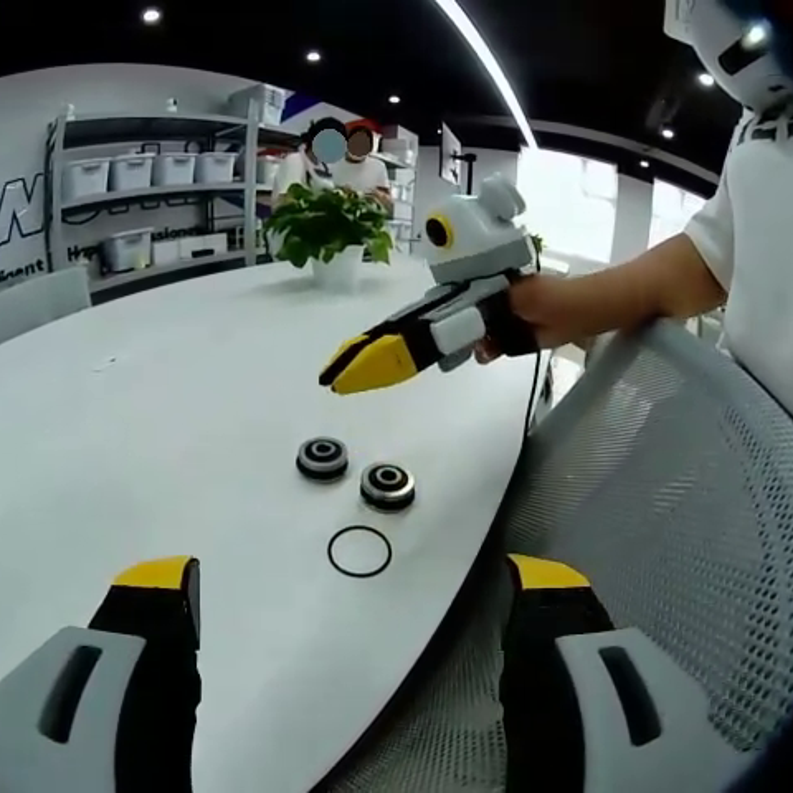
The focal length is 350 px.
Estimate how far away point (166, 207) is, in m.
2.154
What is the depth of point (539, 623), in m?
0.064
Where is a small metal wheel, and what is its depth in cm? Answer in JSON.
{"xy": [322, 461], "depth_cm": 27.7}
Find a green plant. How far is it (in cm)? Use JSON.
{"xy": [318, 223], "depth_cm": 83.0}
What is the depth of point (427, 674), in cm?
15.4
